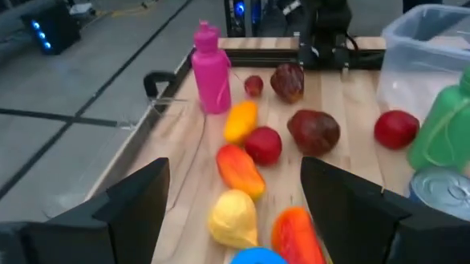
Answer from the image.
Input: What's the move from fingertips to the can @ [439, 185], per gripper axis, in inches?
Output: 12.0 right, then 5.9 down, then 8.5 forward
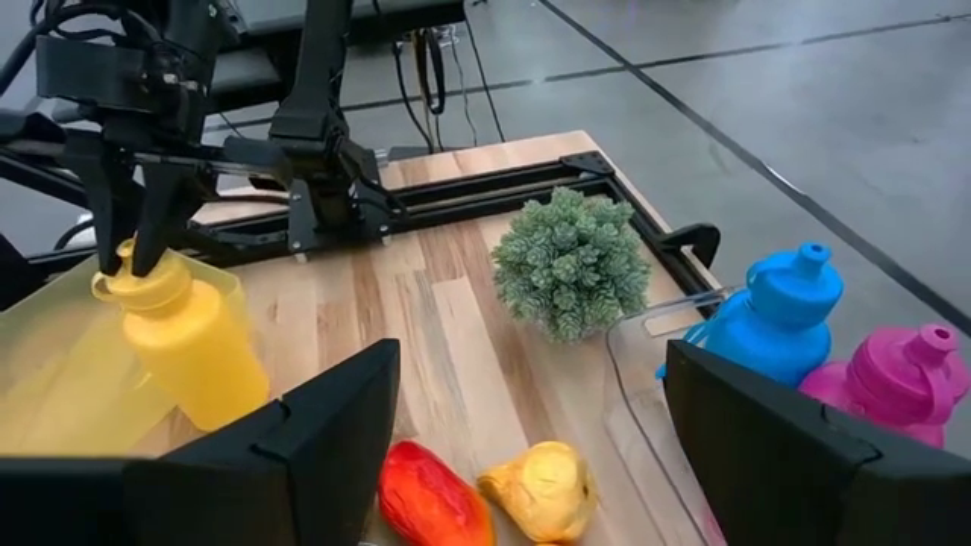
Input: What's the move from fingertips to the pink bottle @ [901, 384], per gripper axis, in inches?
Output: 8.1 right, then 3.4 down, then 4.8 forward
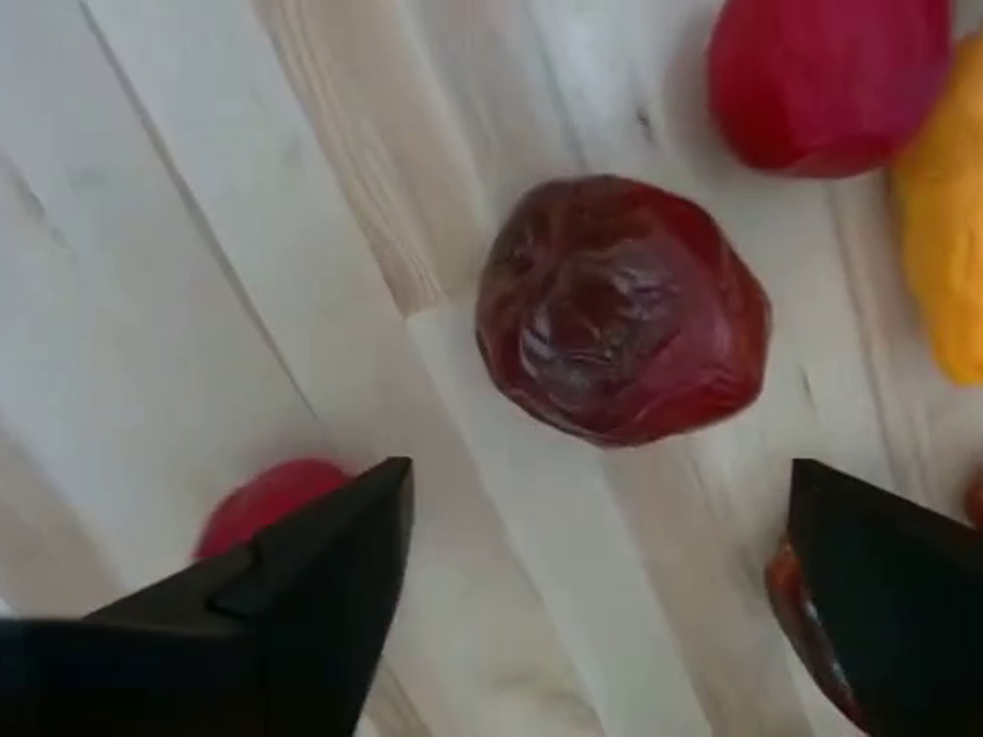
Input: What's the move from fingertips to the round dark red fruit @ [623, 310], per gripper axis, in inches?
Output: 0.4 right, then 0.4 up, then 2.9 forward
